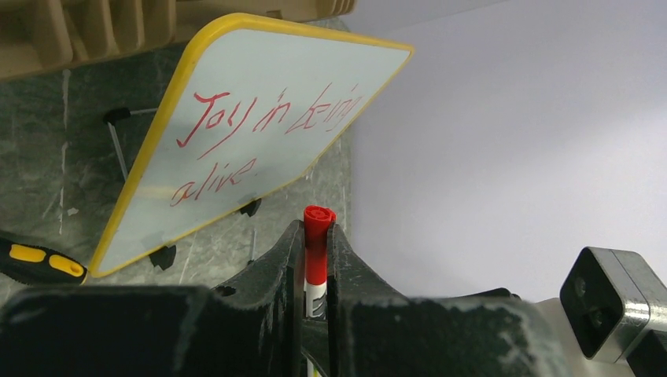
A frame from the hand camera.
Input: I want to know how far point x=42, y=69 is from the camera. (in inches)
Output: 5.5
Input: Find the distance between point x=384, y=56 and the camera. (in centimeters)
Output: 36.3
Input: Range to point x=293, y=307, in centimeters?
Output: 9.5
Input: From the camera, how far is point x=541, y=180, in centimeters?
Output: 68.3
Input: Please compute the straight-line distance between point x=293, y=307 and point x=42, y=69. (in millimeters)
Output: 145
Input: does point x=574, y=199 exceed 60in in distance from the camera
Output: No.
